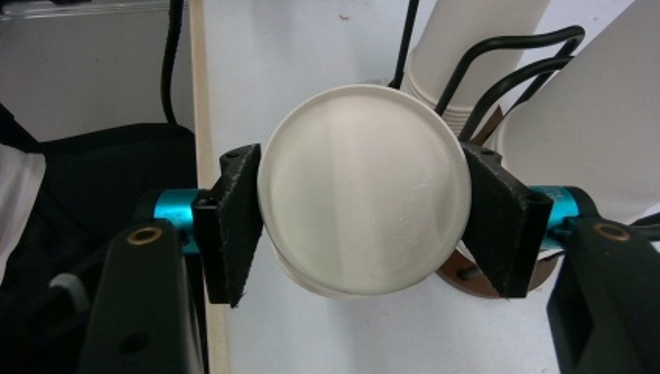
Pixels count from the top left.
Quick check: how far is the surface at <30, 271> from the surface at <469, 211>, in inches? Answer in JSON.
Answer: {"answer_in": 16.2}
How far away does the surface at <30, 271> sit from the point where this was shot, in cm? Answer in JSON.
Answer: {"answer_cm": 32.7}
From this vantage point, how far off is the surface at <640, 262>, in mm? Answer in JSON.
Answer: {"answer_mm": 62}
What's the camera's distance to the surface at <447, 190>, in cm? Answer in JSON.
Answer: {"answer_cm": 9.6}
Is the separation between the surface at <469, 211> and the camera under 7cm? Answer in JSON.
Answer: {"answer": false}
